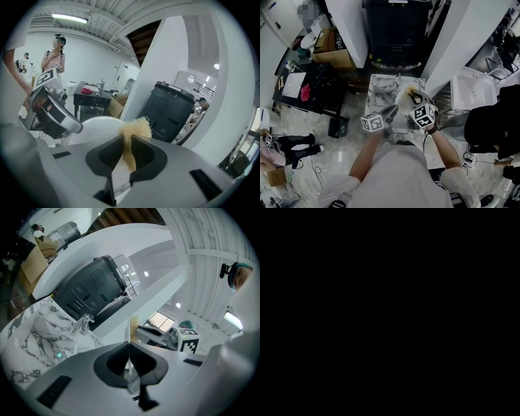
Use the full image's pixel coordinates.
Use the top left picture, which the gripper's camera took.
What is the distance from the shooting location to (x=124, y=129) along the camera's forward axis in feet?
0.380

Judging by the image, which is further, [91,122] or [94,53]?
[94,53]

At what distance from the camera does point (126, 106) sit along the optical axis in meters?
0.929

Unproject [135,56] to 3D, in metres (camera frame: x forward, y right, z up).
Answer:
(2.558, 0.338, 2.342)

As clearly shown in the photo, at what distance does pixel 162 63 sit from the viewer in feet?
2.753

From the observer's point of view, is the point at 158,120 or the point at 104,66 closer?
the point at 158,120

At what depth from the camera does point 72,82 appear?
1.980m

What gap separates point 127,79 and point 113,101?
286.0 cm

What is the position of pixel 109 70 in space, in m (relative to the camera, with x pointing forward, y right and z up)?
(2.827, -0.954, 1.729)

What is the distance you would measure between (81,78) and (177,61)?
138.25 inches

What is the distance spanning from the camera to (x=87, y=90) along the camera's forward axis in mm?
746

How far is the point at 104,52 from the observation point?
88.61 inches

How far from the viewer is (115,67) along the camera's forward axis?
2.890 metres

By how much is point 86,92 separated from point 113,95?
0.640 meters

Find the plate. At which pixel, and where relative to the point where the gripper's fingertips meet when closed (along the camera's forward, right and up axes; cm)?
(96, 127), offset (0.8, -5.9, 0.5)

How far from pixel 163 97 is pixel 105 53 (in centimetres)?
320.9

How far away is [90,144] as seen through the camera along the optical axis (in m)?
0.059

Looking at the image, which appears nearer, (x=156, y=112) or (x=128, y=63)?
(x=156, y=112)
